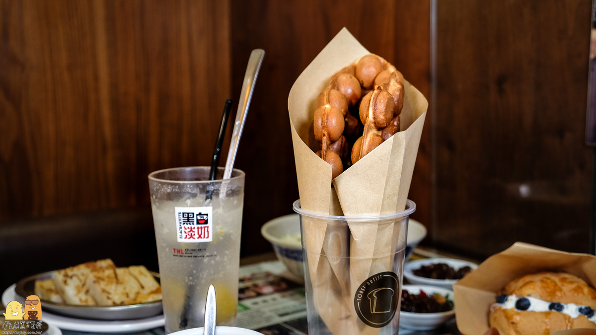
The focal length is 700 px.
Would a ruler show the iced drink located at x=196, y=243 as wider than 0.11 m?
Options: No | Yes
No
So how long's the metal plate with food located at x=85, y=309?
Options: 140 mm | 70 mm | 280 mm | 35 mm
140 mm
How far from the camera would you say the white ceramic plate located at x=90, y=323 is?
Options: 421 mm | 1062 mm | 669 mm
669 mm
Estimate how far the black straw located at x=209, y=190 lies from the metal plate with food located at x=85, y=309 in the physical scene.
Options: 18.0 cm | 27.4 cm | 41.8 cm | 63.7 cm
18.0 cm
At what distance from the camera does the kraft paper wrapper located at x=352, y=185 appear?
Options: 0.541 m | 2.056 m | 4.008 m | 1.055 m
0.541 m
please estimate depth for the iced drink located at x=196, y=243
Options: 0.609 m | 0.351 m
0.609 m
